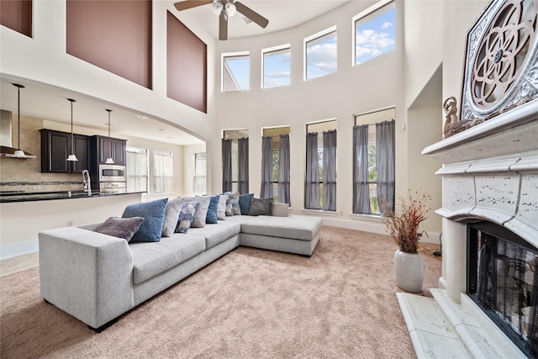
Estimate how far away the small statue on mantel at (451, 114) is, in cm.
171.8
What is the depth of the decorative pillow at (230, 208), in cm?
381.8
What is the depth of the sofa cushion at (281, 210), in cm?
378.0
